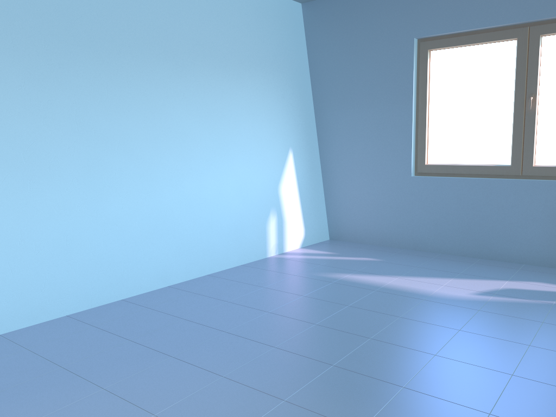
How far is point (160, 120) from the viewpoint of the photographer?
3.53 metres

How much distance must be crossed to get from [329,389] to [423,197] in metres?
2.84

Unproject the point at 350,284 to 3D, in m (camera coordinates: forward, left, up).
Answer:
(3.59, -0.54, -0.57)

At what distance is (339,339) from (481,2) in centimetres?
312

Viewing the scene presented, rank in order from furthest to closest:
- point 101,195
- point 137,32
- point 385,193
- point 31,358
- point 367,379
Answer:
point 385,193 > point 137,32 > point 101,195 > point 31,358 > point 367,379

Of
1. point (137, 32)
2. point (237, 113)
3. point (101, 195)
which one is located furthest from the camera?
point (237, 113)

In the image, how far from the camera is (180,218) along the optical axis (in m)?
3.67

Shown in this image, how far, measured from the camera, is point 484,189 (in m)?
4.18

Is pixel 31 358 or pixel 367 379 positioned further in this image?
pixel 31 358

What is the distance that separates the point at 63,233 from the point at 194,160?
116 cm

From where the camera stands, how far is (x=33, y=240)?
9.36 ft

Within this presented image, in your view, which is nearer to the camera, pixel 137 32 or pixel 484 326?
pixel 484 326

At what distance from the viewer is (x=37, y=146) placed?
9.28ft

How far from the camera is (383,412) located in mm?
1900

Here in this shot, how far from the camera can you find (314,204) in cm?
503

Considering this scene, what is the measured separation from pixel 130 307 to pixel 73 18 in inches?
74.0

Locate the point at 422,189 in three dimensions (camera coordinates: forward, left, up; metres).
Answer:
(4.53, -1.35, 0.18)

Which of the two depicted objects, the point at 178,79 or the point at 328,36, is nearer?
the point at 178,79

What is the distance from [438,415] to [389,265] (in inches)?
90.0

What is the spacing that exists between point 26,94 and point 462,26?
3.44 metres

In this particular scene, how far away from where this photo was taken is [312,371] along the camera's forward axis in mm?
2244

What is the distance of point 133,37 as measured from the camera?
3385mm

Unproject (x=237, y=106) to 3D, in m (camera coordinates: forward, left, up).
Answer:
(4.19, 0.36, 0.89)
